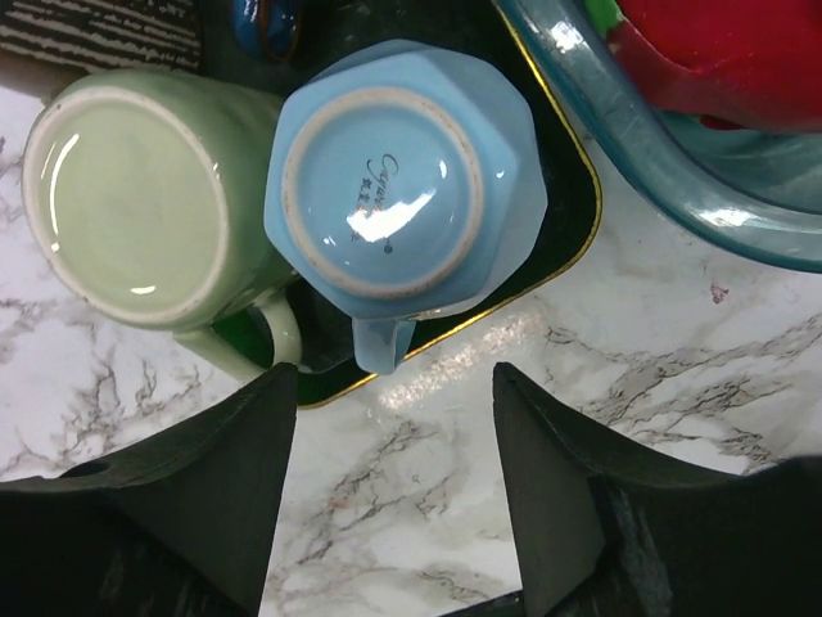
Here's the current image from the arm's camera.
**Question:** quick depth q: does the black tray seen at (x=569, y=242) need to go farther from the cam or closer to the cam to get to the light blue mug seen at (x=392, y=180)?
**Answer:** Closer.

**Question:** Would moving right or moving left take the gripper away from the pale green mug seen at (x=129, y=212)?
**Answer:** Right.

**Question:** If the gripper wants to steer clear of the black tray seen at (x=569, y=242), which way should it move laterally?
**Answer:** Left.

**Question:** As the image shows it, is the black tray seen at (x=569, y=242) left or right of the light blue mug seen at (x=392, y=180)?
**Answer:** Right.

